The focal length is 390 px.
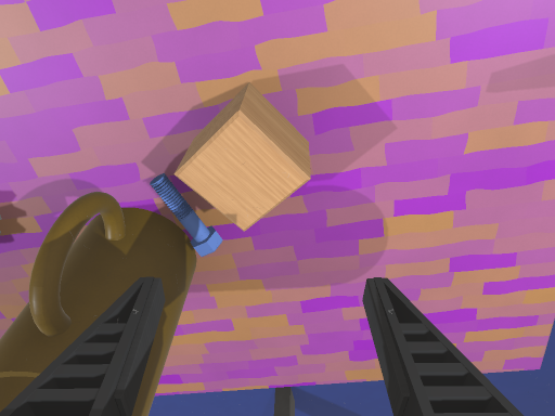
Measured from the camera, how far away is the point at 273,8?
166 millimetres

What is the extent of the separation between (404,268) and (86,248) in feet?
0.597

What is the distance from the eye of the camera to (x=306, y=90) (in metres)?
0.185

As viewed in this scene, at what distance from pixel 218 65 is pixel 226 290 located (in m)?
0.145

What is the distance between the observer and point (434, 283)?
24.8 cm

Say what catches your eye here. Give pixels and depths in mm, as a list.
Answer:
- cube [246, 159]: 160 mm
- bolt [188, 217]: 214 mm
- mug [95, 287]: 173 mm

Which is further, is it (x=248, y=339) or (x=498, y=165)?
(x=248, y=339)

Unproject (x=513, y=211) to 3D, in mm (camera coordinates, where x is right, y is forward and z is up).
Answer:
(131, 217, -2)

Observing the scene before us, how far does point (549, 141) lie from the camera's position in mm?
193

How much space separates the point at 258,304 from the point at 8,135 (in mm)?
176

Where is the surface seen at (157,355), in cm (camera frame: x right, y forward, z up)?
(-5.4, 17.7, -6.7)

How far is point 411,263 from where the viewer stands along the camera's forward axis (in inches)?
9.46

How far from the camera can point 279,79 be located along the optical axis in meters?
0.183

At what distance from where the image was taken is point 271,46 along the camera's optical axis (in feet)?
0.573

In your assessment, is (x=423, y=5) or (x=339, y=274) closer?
(x=423, y=5)

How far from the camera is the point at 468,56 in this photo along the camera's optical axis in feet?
0.569

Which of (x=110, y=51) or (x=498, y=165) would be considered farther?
(x=498, y=165)

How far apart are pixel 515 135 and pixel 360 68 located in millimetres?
85
